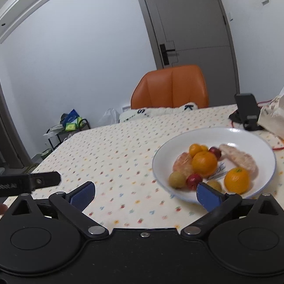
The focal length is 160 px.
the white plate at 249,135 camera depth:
25.9 cm
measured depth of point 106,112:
171.4 cm
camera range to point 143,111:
87.8 cm
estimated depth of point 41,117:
214.9 cm
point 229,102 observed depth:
162.7 cm
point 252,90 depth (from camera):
119.8 cm
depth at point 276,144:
26.0 cm
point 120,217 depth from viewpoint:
22.4 cm
